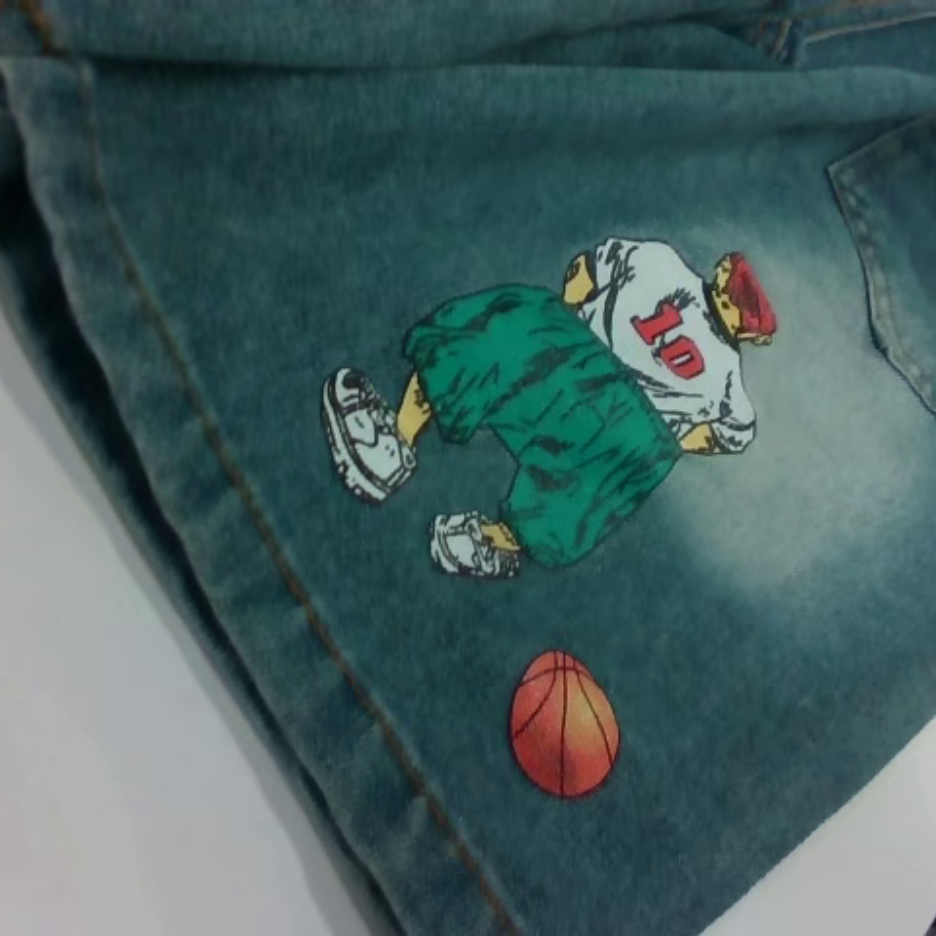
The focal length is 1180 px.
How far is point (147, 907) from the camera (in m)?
0.17
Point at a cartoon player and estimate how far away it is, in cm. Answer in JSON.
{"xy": [609, 379], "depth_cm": 25.9}
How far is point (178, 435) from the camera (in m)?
0.19
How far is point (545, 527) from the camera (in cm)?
23.7
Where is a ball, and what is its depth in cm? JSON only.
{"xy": [562, 726], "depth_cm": 22.3}
